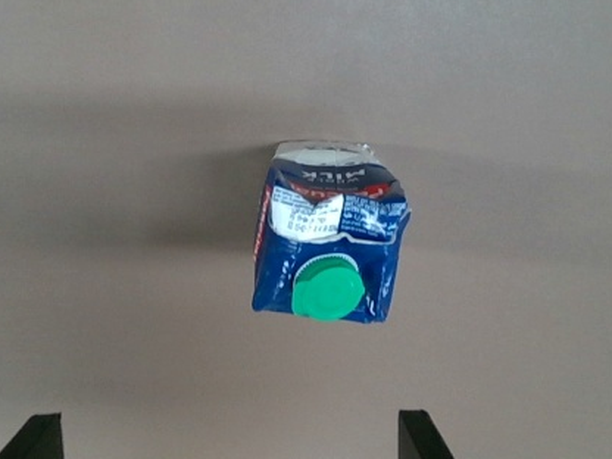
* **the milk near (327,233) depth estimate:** 26.5 centimeters
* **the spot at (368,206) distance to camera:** 26.4 centimeters
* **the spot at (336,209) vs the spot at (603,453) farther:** the spot at (603,453)
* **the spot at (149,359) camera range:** 50.6 centimeters
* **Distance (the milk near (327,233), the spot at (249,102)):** 20.7 centimeters
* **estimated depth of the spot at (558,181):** 46.2 centimeters
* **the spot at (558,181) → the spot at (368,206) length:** 26.3 centimeters
